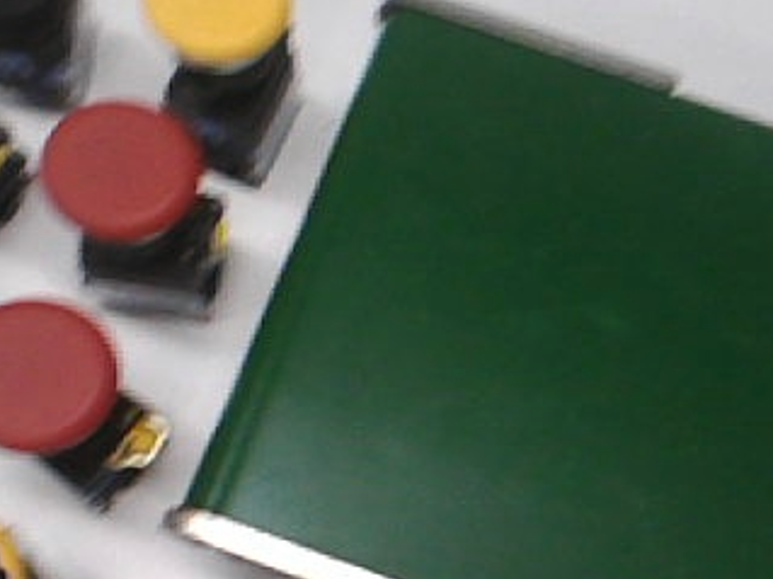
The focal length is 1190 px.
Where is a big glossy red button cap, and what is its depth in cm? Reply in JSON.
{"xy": [30, 369], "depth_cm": 27.1}
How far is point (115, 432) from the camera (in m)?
0.303
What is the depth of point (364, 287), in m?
0.288
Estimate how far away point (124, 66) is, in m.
0.378
